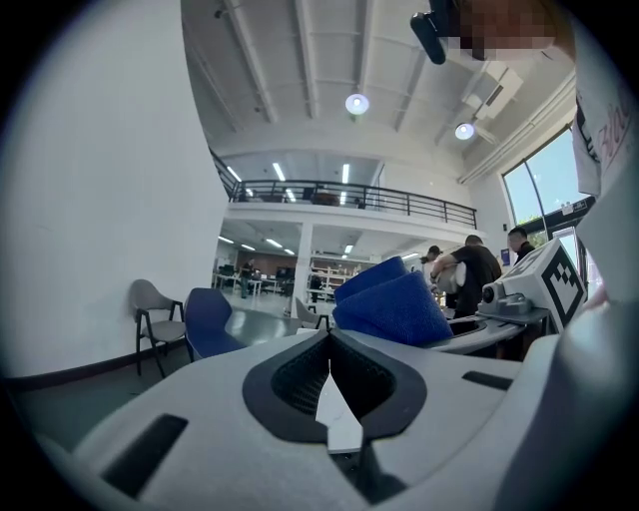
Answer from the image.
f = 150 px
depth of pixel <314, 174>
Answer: Approx. 6.130 m.
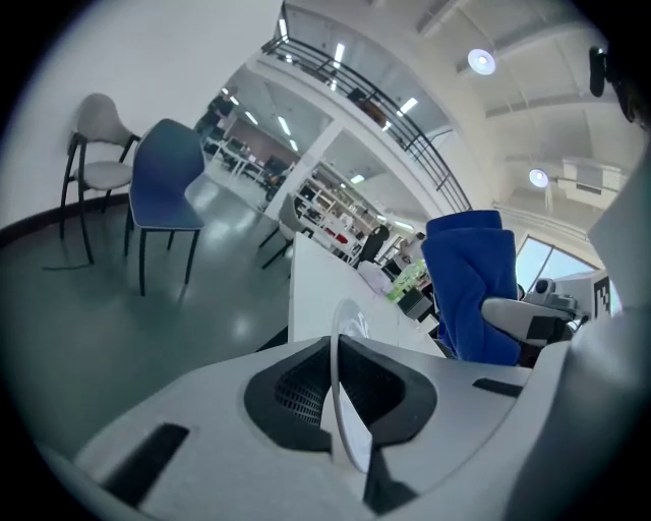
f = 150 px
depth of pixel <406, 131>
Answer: Approx. 2.766 m.
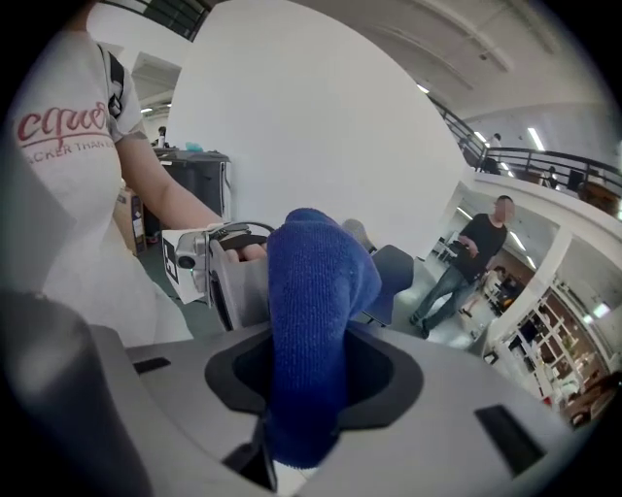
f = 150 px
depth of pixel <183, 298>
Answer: Approx. 0.141 m.
